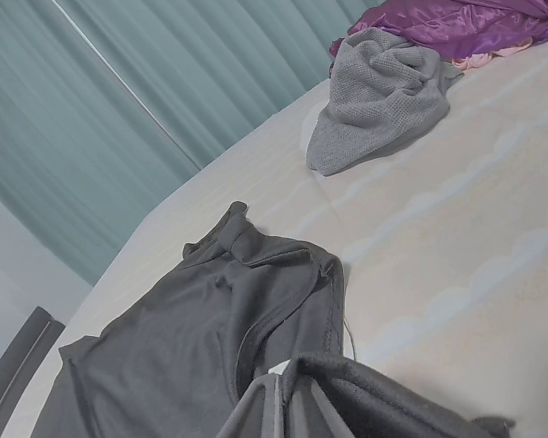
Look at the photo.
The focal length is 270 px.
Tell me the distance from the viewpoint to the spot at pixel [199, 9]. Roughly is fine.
I'd estimate 1.19 m.
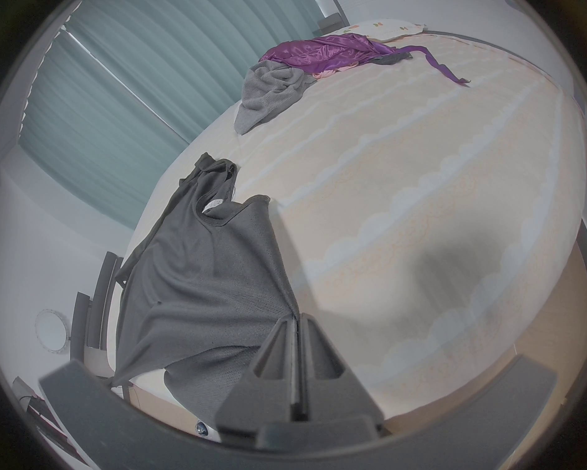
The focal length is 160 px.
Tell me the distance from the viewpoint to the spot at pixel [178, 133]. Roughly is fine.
I'd estimate 1.16 m.
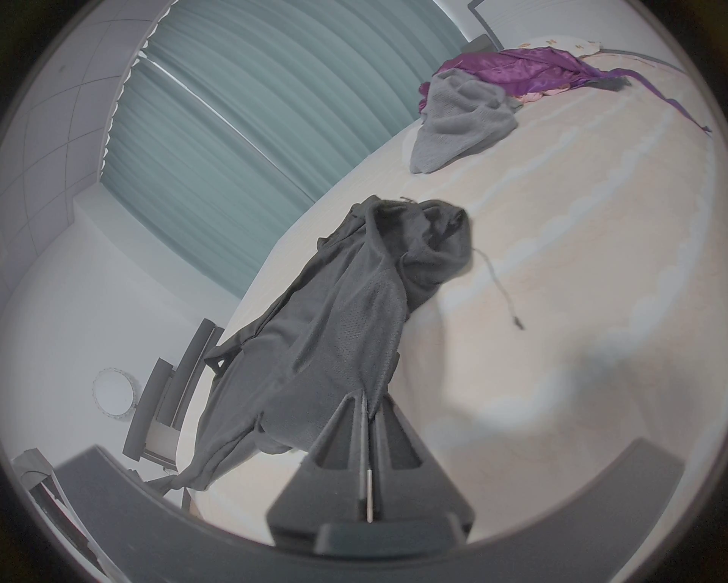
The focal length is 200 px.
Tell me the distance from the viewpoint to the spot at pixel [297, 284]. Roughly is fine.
I'd estimate 0.32 m.
